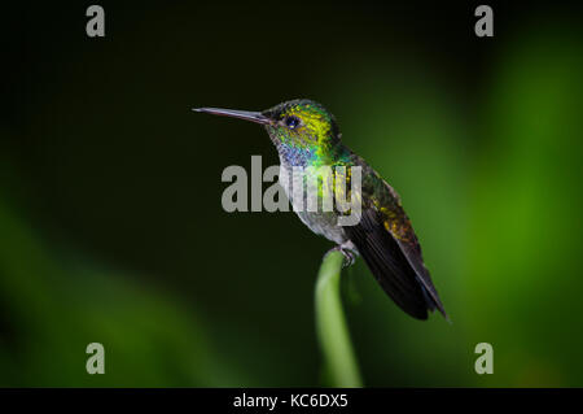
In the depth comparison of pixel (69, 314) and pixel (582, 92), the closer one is pixel (69, 314).
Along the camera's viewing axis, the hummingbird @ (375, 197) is 19 cm out.
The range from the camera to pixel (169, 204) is 23 cm.
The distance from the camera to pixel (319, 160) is 19 cm.
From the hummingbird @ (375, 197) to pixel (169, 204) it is 7 cm.
